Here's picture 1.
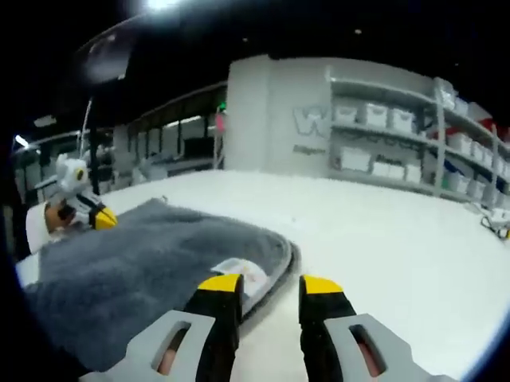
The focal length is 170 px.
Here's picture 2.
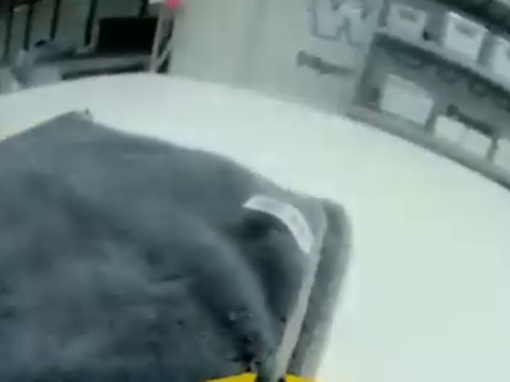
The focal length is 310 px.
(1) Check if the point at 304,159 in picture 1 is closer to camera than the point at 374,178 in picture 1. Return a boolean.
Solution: false
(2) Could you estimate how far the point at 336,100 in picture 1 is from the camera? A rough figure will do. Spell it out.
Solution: one hundred ninety-eight centimetres
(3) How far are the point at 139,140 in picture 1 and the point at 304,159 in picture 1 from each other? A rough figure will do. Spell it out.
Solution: five hundred thirty centimetres
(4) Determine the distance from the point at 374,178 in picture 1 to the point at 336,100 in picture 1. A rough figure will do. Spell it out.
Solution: one hundred twenty-four centimetres
